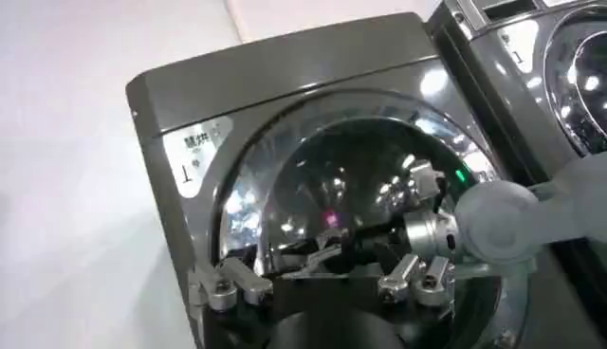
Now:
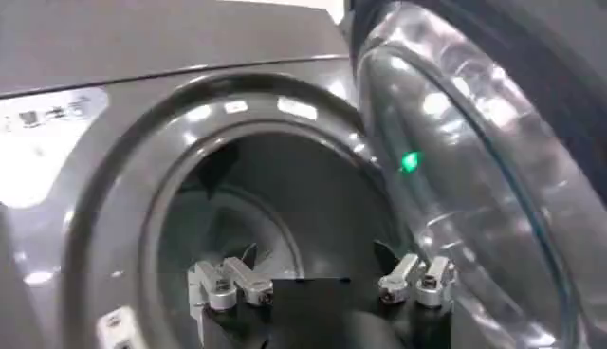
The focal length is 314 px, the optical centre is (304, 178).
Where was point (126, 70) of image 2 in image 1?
[244, 100]
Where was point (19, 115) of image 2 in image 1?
[184, 139]
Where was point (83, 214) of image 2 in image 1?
[220, 204]
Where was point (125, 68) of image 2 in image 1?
[244, 98]
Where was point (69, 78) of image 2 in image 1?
[210, 110]
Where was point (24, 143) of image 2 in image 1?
[187, 157]
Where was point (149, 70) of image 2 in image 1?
[259, 97]
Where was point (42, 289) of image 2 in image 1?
[200, 249]
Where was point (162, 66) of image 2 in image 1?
[268, 93]
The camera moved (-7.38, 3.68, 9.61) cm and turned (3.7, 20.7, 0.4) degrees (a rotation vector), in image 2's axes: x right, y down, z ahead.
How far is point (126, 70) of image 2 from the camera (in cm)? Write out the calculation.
Match in image 1: (244, 100)
Lens distortion: small
Corrected for the turn = (244, 100) rotated by (-3.7, -20.7, -0.4) degrees = (113, 112)
Shift in y = 112 − 70 = 42 px
Pixels from centre = 112 − 178 = -66 px
Depth = (focal length × move down − pixels from centre × move ahead) ÷ shift = (314 × 3.68 − (-66) × 9.61) ÷ 42 = (1155.52 − (-634.26)) ÷ 42 = 1789.78 ÷ 42 = 42.6 cm
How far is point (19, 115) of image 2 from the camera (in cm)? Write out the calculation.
Match in image 1: (184, 139)
Lens distortion: small
Corrected for the turn = (184, 139) rotated by (-3.7, -20.7, -0.4) degrees = (26, 154)
Shift in y = 154 − 115 = 39 px
Pixels from centre = 154 − 178 = -24 px
Depth = (focal length × move down − pixels from centre × move ahead) ÷ shift = (314 × 3.68 − (-24) × 9.61) ÷ 39 = (1155.52 − (-230.64)) ÷ 39 = 1386.16 ÷ 39 = 35.5 cm
